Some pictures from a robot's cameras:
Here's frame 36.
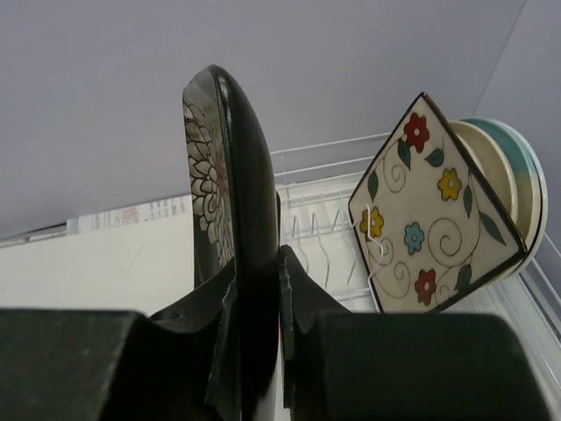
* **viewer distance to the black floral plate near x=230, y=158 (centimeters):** 10.3
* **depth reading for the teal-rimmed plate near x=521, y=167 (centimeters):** 33.3
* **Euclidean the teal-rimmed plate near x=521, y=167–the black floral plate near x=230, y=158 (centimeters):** 34.2
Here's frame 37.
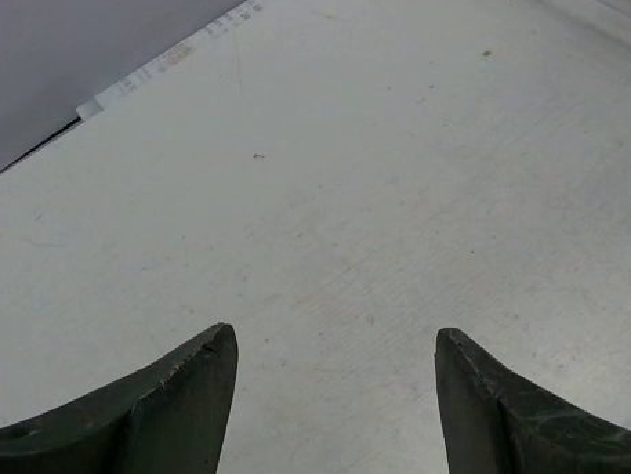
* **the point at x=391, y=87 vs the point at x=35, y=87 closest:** point at x=391, y=87
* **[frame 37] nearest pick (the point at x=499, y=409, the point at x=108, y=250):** point at x=499, y=409
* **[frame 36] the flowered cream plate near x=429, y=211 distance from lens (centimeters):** 36.9
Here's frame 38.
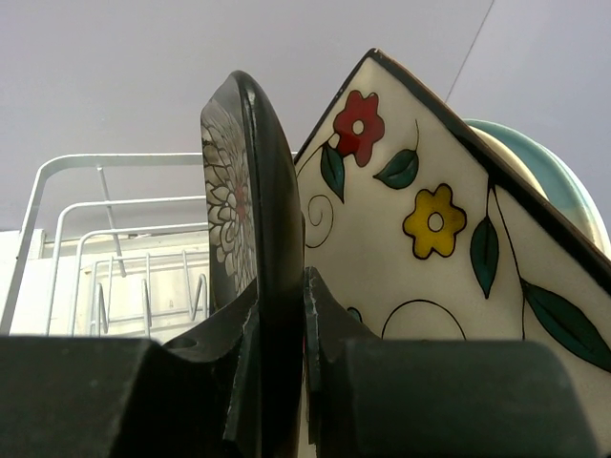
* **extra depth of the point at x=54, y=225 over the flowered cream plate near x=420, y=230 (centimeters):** 19.8
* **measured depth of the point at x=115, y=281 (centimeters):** 33.0
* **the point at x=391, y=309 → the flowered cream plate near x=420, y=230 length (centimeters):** 4.0
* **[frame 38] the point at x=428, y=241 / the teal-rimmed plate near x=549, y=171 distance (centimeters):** 7.9
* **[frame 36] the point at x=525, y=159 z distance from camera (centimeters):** 33.3
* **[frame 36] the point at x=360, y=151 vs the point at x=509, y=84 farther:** point at x=360, y=151
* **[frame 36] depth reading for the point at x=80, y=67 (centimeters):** 40.3
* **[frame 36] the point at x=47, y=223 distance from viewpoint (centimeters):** 62.5
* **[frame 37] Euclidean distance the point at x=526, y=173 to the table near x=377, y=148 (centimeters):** 11.3
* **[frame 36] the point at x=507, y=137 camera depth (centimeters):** 35.2
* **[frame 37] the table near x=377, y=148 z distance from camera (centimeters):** 42.1
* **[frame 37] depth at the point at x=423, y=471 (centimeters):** 28.3
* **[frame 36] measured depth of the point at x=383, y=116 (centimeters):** 55.4
